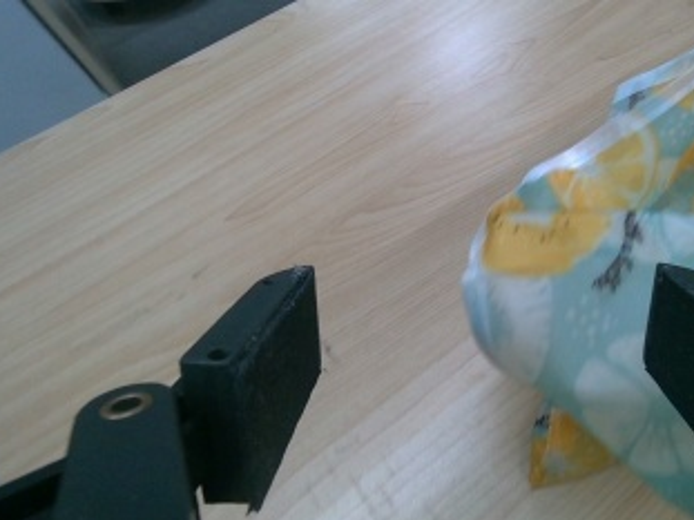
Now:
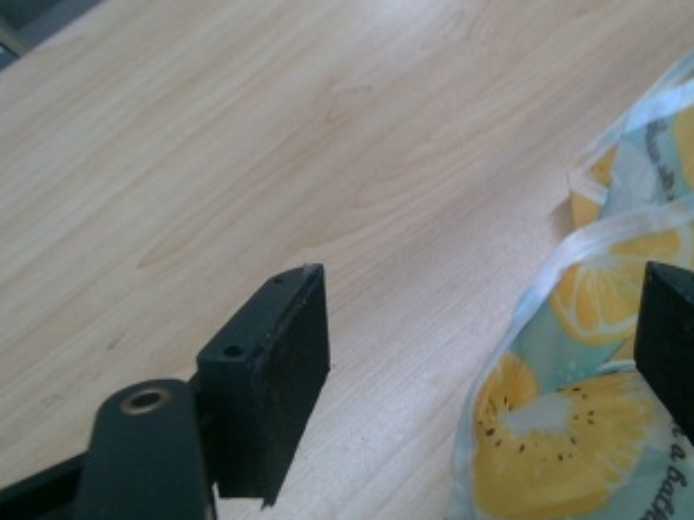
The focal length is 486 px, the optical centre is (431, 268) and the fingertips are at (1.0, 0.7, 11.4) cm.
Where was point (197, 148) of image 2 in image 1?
[284, 138]
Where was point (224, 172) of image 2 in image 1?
[303, 156]
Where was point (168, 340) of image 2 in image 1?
[242, 274]
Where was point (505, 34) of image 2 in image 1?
[540, 71]
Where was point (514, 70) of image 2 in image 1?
[544, 96]
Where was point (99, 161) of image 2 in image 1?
[205, 143]
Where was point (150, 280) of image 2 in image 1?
[234, 229]
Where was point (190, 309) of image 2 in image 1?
[263, 252]
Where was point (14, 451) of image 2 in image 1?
[107, 348]
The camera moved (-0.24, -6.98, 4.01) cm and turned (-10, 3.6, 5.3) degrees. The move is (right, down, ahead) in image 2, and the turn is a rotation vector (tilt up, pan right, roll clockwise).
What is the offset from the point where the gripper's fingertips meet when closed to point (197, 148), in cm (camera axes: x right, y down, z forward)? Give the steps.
Match in image 1: (284, 138)
Lens distortion: small
Without the rotation = (284, 138) rotated by (10, -3.6, -5.3) degrees = (223, 55)
Shift in y = 55 - 148 = -93 px
Pixels from centre = 55 - 268 = -213 px
Depth = (focal length * move down - pixels from centre * move ahead) / shift = (486 * (-6.98) - (-213) * 4.01) / (-93) = (-3392.28 - (-854.13)) / (-93) = -2538.15 / (-93) = 27.3 cm
Right of the camera = (x - centre x) * depth / focal length = (197 - 431) * 27.3 / 486 = -13.1 cm
Down from the camera = (y - centre y) * depth / focal length = (148 - 268) * 27.3 / 486 = -6.7 cm
From the fingertips = (right, down, depth) - fingertips = (-13.1, -6.7, 27.3) - (1.0, 0.7, 11.4) = (-14.1, -7.4, 15.9) cm
Would closing now pinch that exact spot? no
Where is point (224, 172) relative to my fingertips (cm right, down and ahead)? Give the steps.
Match in image 1: (303, 156)
Lens distortion: small
Without the rotation = (303, 156) rotated by (10, -3.6, -5.3) degrees = (247, 74)
Shift in y = 74 - 172 = -98 px
Pixels from centre = 74 - 268 = -194 px
Depth = (focal length * move down - pixels from centre * move ahead) / shift = (486 * (-6.98) - (-194) * 4.01) / (-98) = (-3392.28 - (-777.94)) / (-98) = -2614.34 / (-98) = 26.7 cm
Right of the camera = (x - centre x) * depth / focal length = (224 - 431) * 26.7 / 486 = -11.4 cm
Down from the camera = (y - centre y) * depth / focal length = (172 - 268) * 26.7 / 486 = -5.3 cm
From the fingertips = (right, down, depth) - fingertips = (-11.4, -5.3, 26.7) - (1.0, 0.7, 11.4) = (-12.4, -6.0, 15.3) cm
Would closing now pinch that exact spot? no
